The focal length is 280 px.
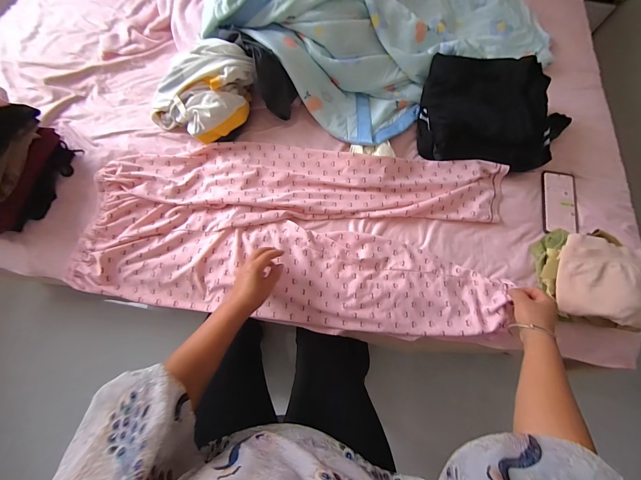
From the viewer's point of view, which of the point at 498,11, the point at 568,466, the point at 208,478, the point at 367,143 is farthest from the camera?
the point at 498,11

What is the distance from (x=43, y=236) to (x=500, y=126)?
1.06 m

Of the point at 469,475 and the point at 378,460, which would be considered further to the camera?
the point at 378,460

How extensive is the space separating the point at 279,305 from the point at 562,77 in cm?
103.6

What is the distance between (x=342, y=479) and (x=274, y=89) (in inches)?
27.35

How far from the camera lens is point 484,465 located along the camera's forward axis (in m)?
0.31

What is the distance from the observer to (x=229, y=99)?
2.066 feet

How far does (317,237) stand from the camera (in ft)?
1.98

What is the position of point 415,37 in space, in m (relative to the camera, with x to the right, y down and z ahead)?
(0.241, -0.515, 0.715)

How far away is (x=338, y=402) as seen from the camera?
1.932ft

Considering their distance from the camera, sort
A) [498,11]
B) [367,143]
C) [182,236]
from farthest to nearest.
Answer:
[498,11], [367,143], [182,236]

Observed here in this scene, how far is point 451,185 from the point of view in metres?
0.66

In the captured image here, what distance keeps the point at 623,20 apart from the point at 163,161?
2156 millimetres

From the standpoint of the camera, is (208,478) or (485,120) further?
(485,120)

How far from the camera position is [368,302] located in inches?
22.67

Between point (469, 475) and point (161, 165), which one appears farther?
point (161, 165)

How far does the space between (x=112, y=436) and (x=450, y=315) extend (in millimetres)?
565

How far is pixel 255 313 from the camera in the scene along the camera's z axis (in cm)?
58.5

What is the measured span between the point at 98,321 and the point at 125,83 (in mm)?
1159

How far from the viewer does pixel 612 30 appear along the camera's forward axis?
140.8cm

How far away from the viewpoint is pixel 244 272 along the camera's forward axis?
0.50m

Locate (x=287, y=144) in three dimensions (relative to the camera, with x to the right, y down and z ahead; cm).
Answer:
(-8.1, -23.4, 68.8)

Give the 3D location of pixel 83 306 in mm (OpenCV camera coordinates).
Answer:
(-1112, 313, 1325)
